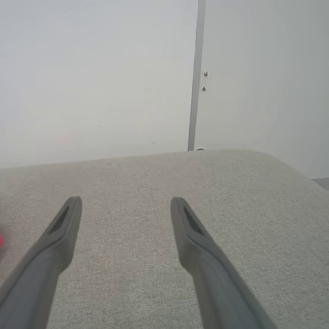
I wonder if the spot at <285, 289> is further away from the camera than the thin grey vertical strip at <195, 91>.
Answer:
no
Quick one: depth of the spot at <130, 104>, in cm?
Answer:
57 cm
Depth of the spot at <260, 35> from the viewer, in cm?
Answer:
64 cm
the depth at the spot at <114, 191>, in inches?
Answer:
13 in
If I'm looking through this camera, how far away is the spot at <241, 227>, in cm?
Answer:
28 cm
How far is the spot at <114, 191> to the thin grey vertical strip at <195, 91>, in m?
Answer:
0.42 m
